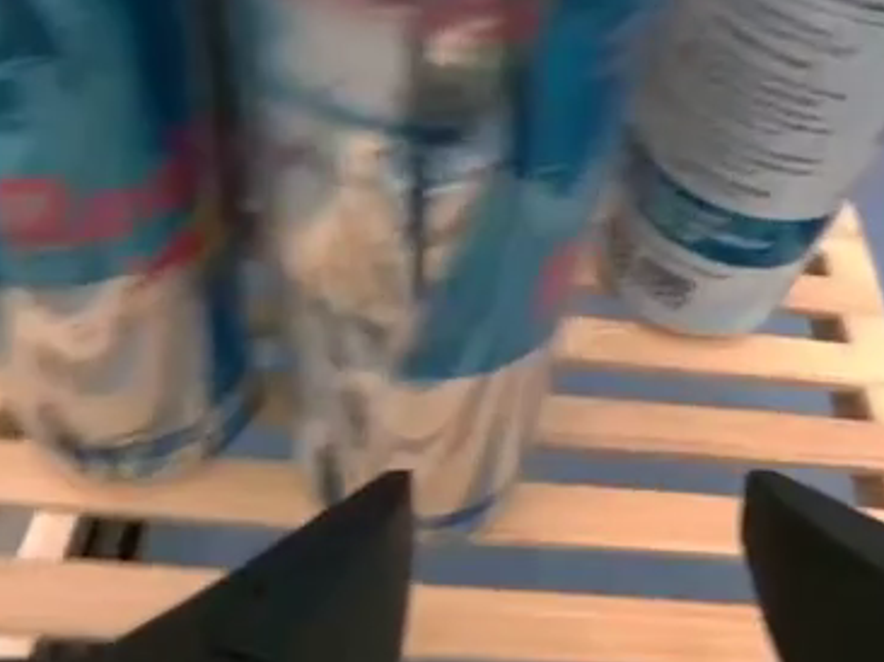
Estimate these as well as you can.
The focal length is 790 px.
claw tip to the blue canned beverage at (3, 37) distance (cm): 9.3
